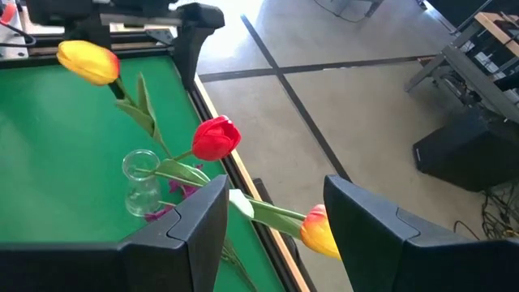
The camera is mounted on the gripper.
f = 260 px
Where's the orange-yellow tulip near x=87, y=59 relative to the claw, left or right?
left

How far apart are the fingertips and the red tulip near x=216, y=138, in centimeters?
10.6

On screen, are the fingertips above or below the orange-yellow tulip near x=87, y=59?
Below

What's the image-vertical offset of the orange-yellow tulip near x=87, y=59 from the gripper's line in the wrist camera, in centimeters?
4.5 up

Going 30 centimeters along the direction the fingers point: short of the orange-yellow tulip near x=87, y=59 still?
No

